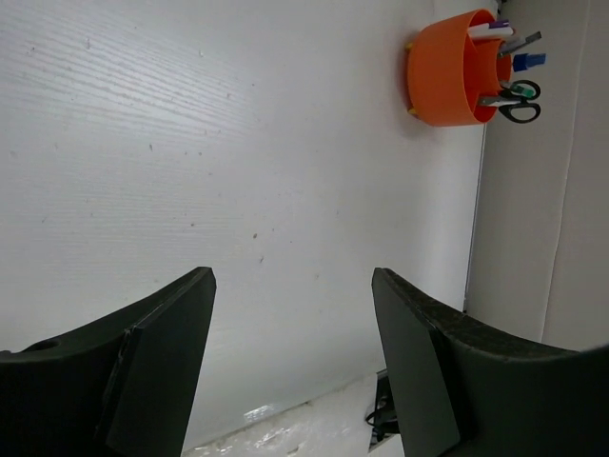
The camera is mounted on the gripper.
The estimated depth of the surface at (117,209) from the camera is 28.5 centimetres.
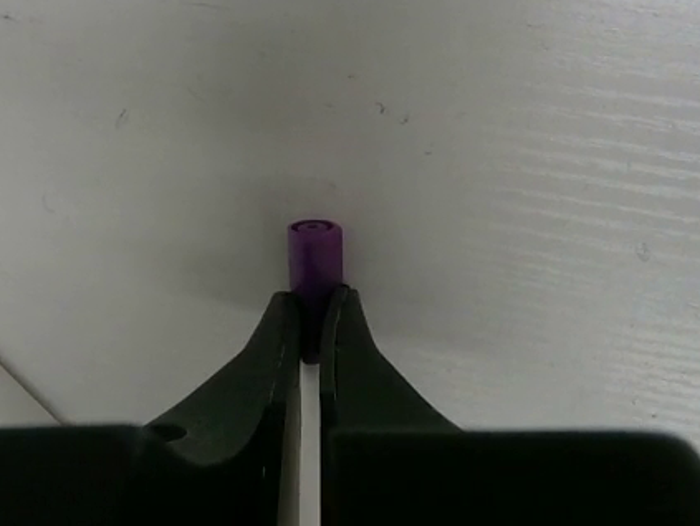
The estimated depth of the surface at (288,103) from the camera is 13.9 centimetres.
